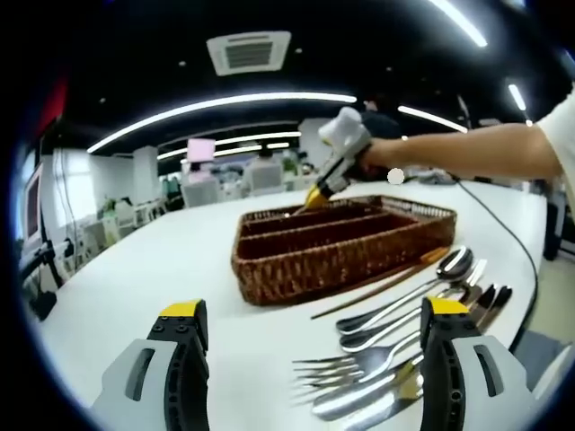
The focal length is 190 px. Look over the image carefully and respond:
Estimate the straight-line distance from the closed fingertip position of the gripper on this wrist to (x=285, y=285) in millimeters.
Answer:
62

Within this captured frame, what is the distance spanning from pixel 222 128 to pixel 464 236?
4275 millimetres

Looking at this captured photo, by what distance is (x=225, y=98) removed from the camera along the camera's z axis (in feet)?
8.502

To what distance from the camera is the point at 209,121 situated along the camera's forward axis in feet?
10.945

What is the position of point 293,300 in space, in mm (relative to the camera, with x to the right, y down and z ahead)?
(-13, 81, 184)

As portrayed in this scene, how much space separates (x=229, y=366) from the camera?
10.1 centimetres

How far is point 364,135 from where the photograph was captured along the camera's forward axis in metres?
0.287

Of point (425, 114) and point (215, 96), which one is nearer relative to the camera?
point (215, 96)

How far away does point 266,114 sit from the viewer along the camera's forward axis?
3.469 metres

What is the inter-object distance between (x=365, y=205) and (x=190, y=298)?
1.142ft

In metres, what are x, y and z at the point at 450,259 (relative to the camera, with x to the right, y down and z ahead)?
(0.176, 0.046, 0.179)

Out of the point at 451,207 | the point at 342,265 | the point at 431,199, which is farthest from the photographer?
the point at 431,199

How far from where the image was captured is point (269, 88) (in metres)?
2.618

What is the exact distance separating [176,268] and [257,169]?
197.0 centimetres

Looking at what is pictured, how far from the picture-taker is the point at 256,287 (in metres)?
0.176

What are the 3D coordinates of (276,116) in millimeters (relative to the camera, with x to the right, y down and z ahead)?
(-610, -2187, 3499)

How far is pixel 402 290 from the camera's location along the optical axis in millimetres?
172

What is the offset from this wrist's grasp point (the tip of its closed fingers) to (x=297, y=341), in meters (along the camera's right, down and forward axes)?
(-0.004, 0.044, 0.004)

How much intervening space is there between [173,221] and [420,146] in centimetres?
87.8

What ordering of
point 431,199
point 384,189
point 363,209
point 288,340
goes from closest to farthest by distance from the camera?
1. point 288,340
2. point 363,209
3. point 431,199
4. point 384,189

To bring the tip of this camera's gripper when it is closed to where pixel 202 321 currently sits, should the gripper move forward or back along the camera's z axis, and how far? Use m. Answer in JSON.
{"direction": "back", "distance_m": 0.035}

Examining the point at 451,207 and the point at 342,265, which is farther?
the point at 451,207

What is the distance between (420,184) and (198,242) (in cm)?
119.4

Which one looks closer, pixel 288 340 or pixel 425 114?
pixel 288 340

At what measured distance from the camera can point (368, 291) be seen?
0.182 m

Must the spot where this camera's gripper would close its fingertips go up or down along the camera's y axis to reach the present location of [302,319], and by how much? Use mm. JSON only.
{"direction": "down", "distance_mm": 37}

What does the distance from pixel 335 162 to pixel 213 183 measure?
6.338ft
